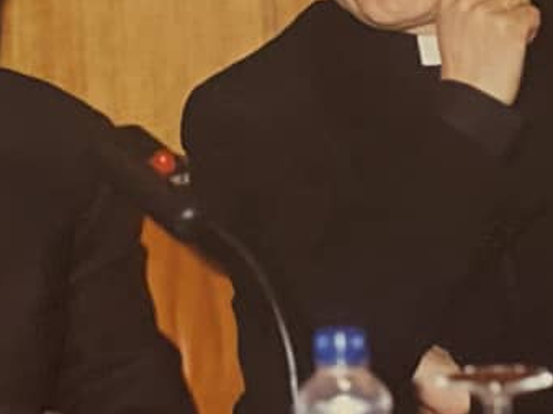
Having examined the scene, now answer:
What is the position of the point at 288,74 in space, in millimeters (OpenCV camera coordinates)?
(17, -187, 2342)

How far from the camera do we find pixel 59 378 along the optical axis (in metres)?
2.03

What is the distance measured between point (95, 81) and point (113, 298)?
0.54m

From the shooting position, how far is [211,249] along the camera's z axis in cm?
214

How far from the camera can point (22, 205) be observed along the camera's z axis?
216 centimetres

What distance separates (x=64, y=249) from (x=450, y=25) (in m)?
0.56

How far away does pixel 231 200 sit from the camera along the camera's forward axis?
7.25ft

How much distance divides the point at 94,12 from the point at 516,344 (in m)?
0.83

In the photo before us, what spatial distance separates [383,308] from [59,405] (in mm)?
433

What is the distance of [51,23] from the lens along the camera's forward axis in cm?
254

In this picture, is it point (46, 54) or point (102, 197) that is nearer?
point (102, 197)

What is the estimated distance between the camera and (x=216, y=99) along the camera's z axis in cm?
233

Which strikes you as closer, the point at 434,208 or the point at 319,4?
the point at 434,208

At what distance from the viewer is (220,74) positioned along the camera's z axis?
7.93ft

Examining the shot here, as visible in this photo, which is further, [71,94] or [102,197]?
[71,94]

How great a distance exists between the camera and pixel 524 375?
1061mm

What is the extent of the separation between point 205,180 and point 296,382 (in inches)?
37.5

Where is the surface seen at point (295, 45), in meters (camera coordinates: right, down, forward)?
(0.03, -0.23, 2.38)

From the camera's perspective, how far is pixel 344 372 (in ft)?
3.53

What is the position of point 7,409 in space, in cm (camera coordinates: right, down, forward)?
(-18, 13, 108)

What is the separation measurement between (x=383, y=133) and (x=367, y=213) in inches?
10.5
